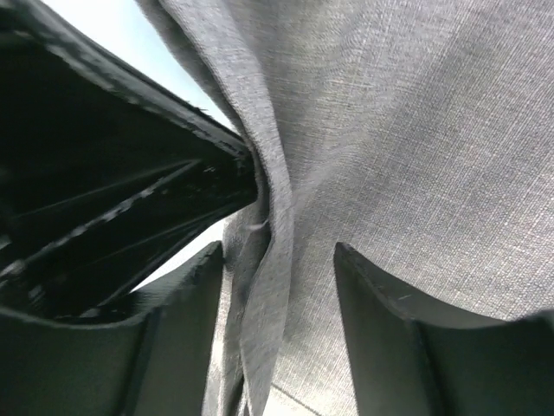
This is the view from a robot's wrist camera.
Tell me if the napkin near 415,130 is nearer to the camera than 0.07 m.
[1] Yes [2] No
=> 2
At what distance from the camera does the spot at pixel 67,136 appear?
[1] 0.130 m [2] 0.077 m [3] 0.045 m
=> 2
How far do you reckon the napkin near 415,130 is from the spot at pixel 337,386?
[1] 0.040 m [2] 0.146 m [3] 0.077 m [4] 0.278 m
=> 2
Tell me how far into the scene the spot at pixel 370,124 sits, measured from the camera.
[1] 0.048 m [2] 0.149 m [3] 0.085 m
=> 2
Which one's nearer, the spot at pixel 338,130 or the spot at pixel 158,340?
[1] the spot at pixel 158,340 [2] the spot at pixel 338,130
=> 1
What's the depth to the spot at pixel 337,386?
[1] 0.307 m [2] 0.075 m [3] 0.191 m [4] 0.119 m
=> 3
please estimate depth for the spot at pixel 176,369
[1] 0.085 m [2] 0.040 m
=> 1
